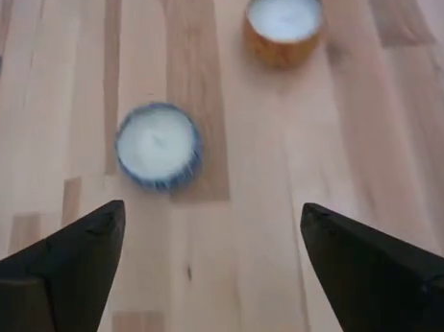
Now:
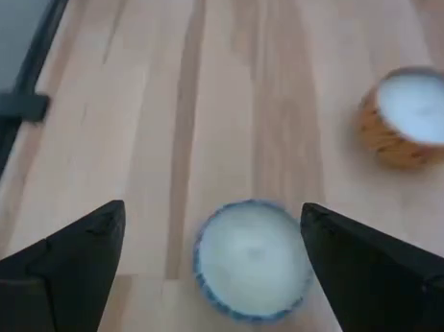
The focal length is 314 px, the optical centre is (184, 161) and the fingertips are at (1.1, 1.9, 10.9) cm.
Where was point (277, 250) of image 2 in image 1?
[176, 138]
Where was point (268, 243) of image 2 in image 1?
[170, 133]
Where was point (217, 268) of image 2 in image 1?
[133, 154]
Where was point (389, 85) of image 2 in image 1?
[259, 1]
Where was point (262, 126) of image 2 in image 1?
[173, 49]
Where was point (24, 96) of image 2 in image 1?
out of view
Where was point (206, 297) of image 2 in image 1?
[134, 182]
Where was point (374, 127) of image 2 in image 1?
[252, 35]
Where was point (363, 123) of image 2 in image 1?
[246, 34]
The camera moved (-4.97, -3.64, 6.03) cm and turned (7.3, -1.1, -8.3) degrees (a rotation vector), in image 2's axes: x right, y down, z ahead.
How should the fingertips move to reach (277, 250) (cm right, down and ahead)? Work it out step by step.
In image 1: (176, 138)
Lens distortion: small
Without the rotation = (176, 138) rotated by (-7.3, 1.1, 8.3) degrees = (183, 177)
Disparity in x = 183 - 277 = -94 px
Pixels from centre = 183 - 184 = -1 px
Depth = (focal length * move right - pixels from centre * move ahead) / disparity = (314 * (-4.97) - (-1) * 6.03) / (-94) = (-1560.58 - (-6.03)) / (-94) = -1554.55 / (-94) = 16.5 cm
Right of the camera = (x - centre x) * depth / focal length = (277 - 184) * 16.5 / 314 = 4.9 cm
Down from the camera = (y - centre y) * depth / focal length = (250 - 161) * 16.5 / 314 = 4.7 cm
From the fingertips = (right, down, depth) - fingertips = (4.9, 4.7, 16.5) - (1.1, 1.9, 10.9) = (3.8, 2.8, 5.6) cm
Between the fingers? no
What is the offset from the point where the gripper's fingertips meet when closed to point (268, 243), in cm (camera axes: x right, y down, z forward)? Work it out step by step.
In image 1: (170, 133)
Lens distortion: small
Without the rotation = (170, 133) rotated by (-7.3, 1.1, 8.3) degrees = (177, 172)
Disparity in x = 177 - 268 = -91 px
Pixels from centre = 177 - 184 = -7 px
Depth = (focal length * move right - pixels from centre * move ahead) / disparity = (314 * (-4.97) - (-7) * 6.03) / (-91) = (-1560.58 - (-42.21)) / (-91) = -1518.37 / (-91) = 16.7 cm
Right of the camera = (x - centre x) * depth / focal length = (268 - 184) * 16.7 / 314 = 4.5 cm
Down from the camera = (y - centre y) * depth / focal length = (243 - 161) * 16.7 / 314 = 4.4 cm
From the fingertips = (right, down, depth) - fingertips = (4.5, 4.4, 16.7) - (1.1, 1.9, 10.9) = (3.4, 2.5, 5.8) cm
Between the fingers? no
